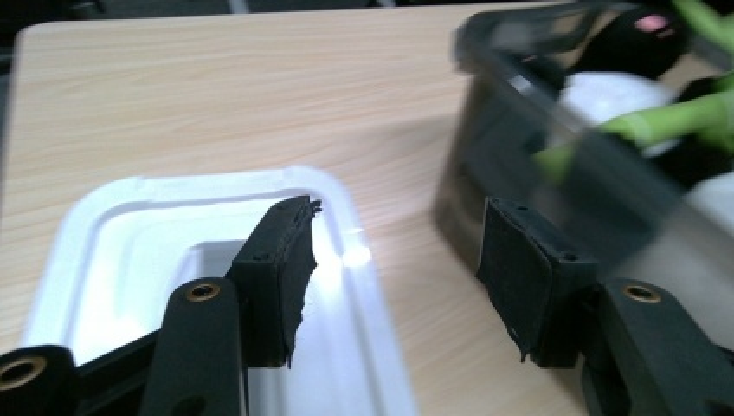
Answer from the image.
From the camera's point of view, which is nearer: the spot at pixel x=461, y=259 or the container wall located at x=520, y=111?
The container wall located at x=520, y=111.
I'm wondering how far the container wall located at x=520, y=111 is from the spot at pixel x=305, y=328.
About 6.0 inches.
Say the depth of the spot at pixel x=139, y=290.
About 8.0 inches.
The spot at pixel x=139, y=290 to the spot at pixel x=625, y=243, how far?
About 9.2 inches.
